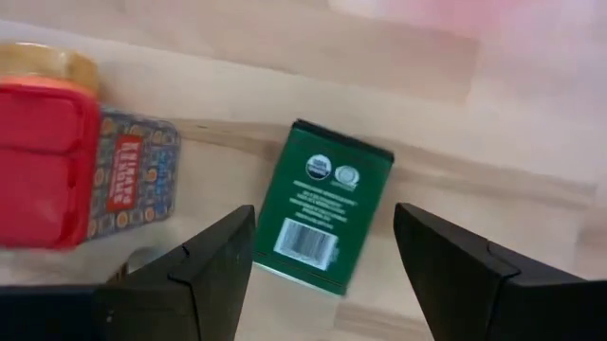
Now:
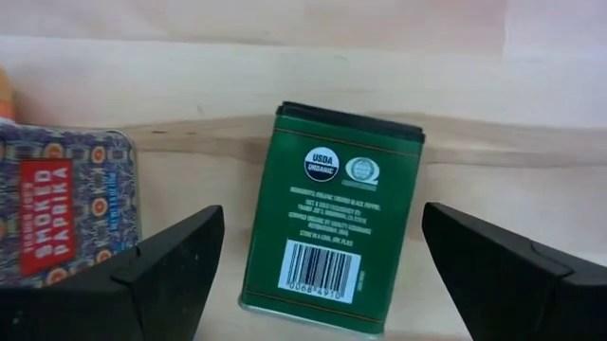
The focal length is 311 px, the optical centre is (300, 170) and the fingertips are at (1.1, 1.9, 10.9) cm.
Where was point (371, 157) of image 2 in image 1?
[354, 167]
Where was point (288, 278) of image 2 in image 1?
[282, 245]
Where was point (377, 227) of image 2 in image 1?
[352, 218]
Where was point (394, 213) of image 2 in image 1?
[365, 209]
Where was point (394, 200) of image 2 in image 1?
[366, 200]
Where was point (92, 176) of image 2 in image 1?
[151, 152]
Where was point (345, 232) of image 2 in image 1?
[327, 218]
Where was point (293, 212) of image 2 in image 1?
[293, 198]
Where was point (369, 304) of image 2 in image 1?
[338, 273]
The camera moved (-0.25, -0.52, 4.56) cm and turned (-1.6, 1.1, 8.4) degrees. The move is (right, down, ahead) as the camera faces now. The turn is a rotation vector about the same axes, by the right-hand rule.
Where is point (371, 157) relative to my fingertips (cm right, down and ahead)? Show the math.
Match in image 1: (354, 167)
Lens distortion: small
With the camera's turn undone = (354, 167) rotated by (1.6, -1.1, -8.4) degrees = (346, 151)
Shift in x = 346 - 371 = -25 px
Pixels from centre = 346 - 300 = 46 px
Depth = (focal length * move right - pixels from centre * move ahead) / shift = (311 * (-0.25) - 46 * 4.56) / (-25) = (-77.75 - 209.76) / (-25) = -287.51 / (-25) = 11.5 cm
Right of the camera = (x - centre x) * depth / focal length = (371 - 300) * 11.5 / 311 = 2.6 cm
Down from the camera = (y - centre y) * depth / focal length = (157 - 170) * 11.5 / 311 = -0.5 cm
From the fingertips = (right, down, depth) - fingertips = (2.6, -0.5, 11.5) - (1.1, 1.9, 10.9) = (1.5, -2.4, 0.6) cm
Is that point where the fingertips would close? no
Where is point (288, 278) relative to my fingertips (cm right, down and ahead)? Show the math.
Match in image 1: (282, 245)
Lens distortion: small
With the camera's turn undone = (282, 245) rotated by (1.6, -1.1, -8.4) degrees = (287, 238)
Shift in y = 238 - 278 = -40 px
Pixels from centre = 238 - 170 = 68 px
Depth = (focal length * move down - pixels from centre * move ahead) / shift = (311 * (-0.52) - 68 * 4.56) / (-40) = (-161.72 - 310.08) / (-40) = -471.8 / (-40) = 11.8 cm
Right of the camera = (x - centre x) * depth / focal length = (288 - 300) * 11.8 / 311 = -0.5 cm
Down from the camera = (y - centre y) * depth / focal length = (278 - 170) * 11.8 / 311 = 4.1 cm
From the fingertips = (right, down, depth) - fingertips = (-0.5, 4.1, 11.8) - (1.1, 1.9, 10.9) = (-1.6, 2.2, 0.9) cm
Is that point where the fingertips would close? no
